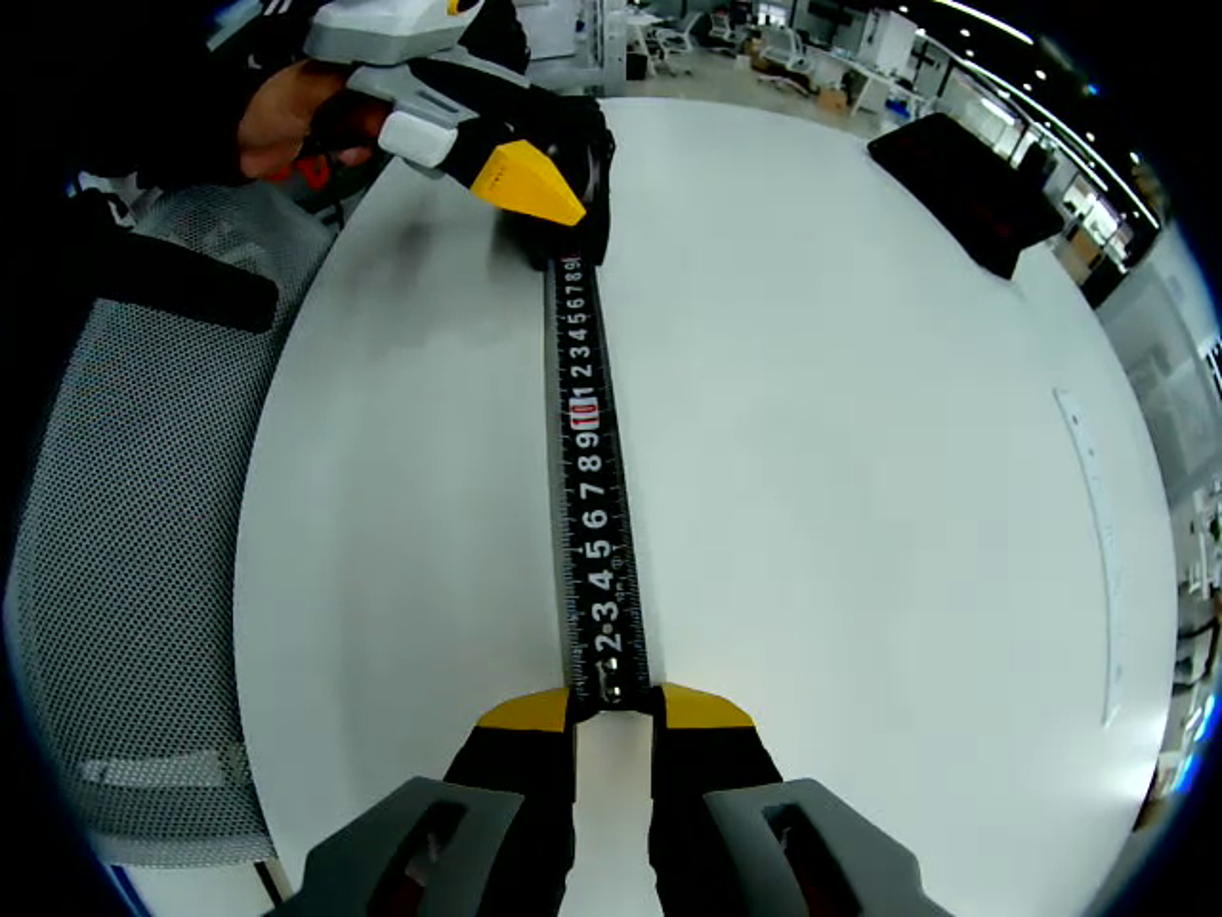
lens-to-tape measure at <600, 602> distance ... 117mm
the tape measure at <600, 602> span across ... 23mm
